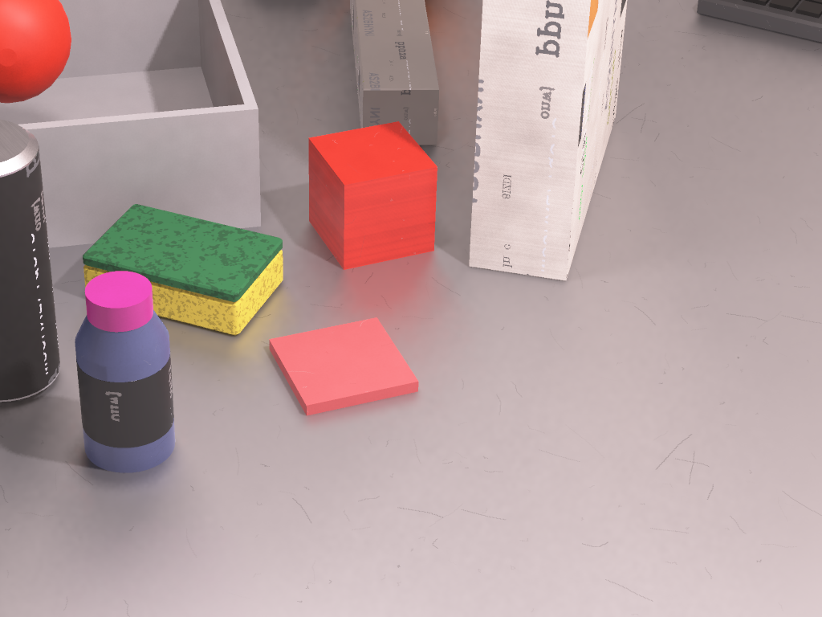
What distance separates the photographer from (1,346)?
89.9 cm

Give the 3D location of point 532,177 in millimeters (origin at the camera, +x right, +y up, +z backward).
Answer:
(64, 69, -994)

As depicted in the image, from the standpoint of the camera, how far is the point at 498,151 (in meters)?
0.989

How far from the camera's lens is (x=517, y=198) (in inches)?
39.48

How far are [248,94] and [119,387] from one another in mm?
241

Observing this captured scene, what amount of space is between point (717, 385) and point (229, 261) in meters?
0.259

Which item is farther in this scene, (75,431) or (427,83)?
(427,83)

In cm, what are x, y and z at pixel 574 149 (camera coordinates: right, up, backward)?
(8.5, 8.2, -97.8)

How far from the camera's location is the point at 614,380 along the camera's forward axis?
95.2 cm

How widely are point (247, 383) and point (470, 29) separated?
0.422 m

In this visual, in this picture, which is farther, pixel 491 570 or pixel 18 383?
pixel 18 383

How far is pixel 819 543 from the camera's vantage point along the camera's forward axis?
2.802 ft

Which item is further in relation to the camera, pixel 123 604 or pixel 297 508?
pixel 297 508

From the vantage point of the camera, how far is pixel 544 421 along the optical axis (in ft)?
3.027

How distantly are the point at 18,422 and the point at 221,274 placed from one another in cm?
13.2

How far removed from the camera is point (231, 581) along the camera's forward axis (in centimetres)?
82.3

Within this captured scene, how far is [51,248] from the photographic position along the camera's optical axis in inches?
40.89
